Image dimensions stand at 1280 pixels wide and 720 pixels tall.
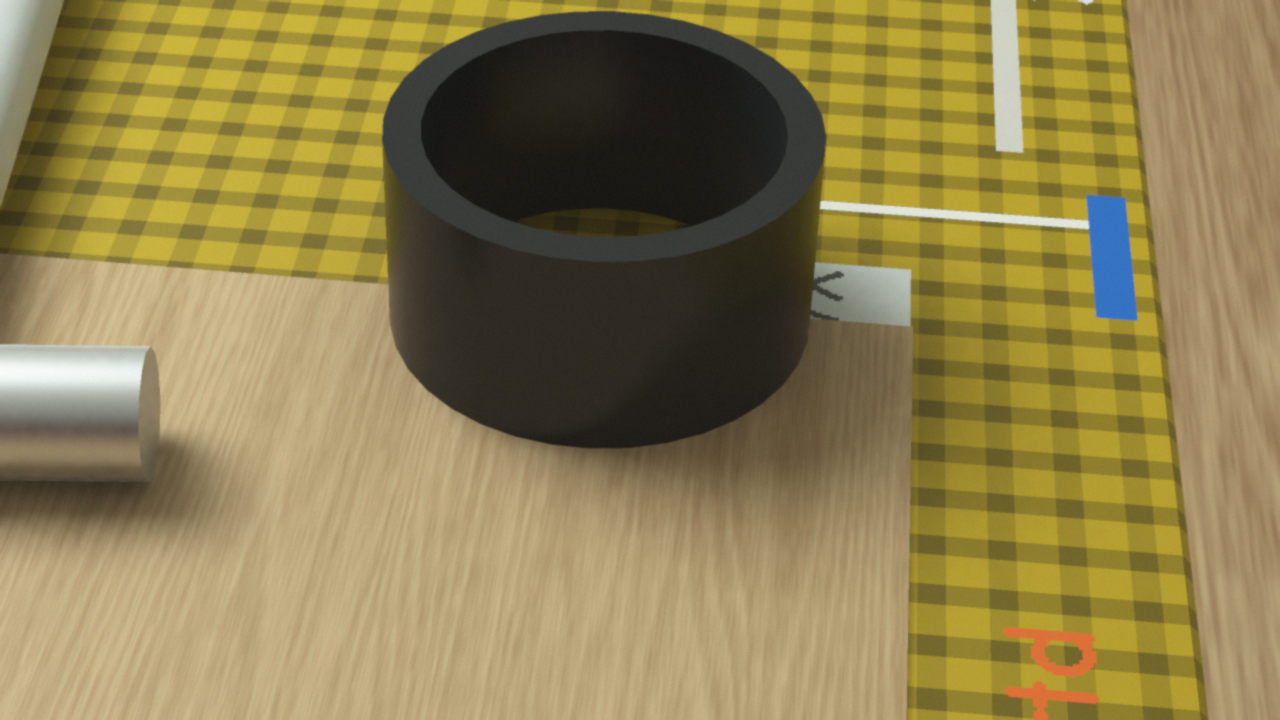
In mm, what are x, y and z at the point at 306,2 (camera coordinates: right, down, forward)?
(-86, -92, 654)

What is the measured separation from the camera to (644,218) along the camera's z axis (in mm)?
586

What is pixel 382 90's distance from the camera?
24.56 inches

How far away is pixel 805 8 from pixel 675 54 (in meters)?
0.11

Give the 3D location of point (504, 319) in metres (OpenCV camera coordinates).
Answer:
(-0.027, -0.008, 0.506)

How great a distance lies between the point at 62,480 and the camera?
50.5 centimetres

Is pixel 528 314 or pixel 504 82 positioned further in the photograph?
pixel 504 82

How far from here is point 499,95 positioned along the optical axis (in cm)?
55.8

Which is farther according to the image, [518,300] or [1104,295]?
[1104,295]

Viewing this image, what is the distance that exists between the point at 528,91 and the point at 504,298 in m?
0.08

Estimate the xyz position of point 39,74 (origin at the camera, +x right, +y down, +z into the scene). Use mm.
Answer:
(-142, -68, 604)

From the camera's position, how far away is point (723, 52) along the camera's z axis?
55.1 cm

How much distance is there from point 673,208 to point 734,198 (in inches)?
0.77

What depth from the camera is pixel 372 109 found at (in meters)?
0.62

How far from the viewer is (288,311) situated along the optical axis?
554 mm

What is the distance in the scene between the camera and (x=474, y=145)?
22.06 inches

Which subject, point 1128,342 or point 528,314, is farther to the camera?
point 1128,342

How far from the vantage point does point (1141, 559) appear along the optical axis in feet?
1.65

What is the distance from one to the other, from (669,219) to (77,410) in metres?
0.15

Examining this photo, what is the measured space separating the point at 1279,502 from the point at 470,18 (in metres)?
1.16

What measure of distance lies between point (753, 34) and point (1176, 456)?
17.8 centimetres
